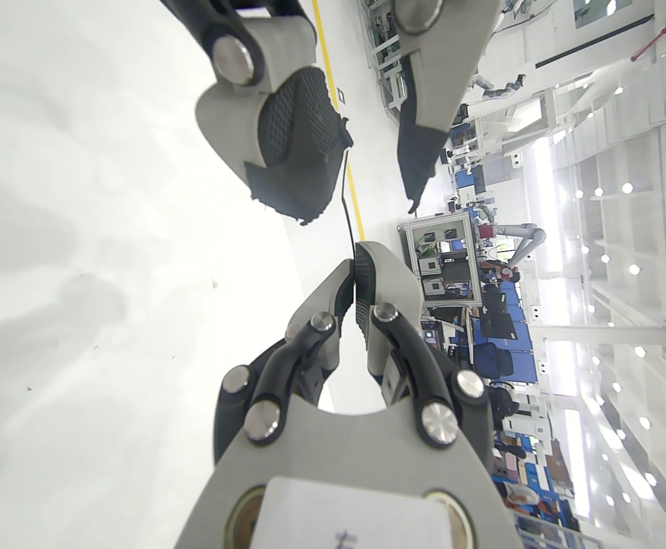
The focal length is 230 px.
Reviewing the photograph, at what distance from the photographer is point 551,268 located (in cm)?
575.1

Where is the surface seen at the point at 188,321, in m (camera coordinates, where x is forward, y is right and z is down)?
(0.327, -0.233, 0.091)

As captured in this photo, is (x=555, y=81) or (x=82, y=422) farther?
(x=555, y=81)

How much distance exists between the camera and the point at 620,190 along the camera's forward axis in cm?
493.2

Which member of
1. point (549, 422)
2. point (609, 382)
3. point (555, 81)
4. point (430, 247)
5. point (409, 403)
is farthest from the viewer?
point (609, 382)

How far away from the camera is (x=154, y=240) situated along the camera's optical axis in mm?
305

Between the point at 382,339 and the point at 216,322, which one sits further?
the point at 216,322

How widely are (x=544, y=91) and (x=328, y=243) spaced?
629.8cm

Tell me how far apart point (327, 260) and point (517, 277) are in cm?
292.2

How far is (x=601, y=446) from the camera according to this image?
4683 mm

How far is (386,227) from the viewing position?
2.901 m

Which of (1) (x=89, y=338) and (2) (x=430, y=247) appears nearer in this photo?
(1) (x=89, y=338)

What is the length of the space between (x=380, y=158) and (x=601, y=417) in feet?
23.159

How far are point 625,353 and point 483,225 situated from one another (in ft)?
17.180

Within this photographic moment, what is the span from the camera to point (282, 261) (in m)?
0.486

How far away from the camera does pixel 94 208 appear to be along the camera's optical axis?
0.857 ft

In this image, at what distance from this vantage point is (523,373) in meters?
3.331

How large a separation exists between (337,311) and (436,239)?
333.2 centimetres

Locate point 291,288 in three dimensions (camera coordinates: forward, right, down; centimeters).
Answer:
(49.8, -13.3, 6.8)

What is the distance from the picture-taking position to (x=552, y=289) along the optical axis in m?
5.724

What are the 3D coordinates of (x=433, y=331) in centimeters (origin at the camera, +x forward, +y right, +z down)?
(297.6, 103.7, 96.3)

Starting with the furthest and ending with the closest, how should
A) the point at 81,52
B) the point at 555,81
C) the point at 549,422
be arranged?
1. the point at 555,81
2. the point at 549,422
3. the point at 81,52

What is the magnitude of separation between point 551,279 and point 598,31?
16.217 feet
